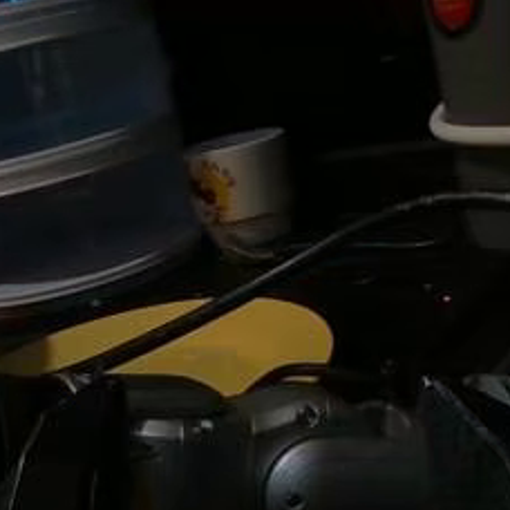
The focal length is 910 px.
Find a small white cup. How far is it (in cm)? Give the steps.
Position in the image: (238, 171)
Opposite edges: (193, 198), (288, 182)
Size in the image = √((288 − 193)² + (198 − 182)²) = 96 px
Real size ≈ 7.6 cm
Depth = focal length × real size ÷ size in the image = 910 × 7.6 ÷ 96 = 72.0 cm
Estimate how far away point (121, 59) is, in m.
0.704
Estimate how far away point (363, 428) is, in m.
0.259
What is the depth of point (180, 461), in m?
0.250
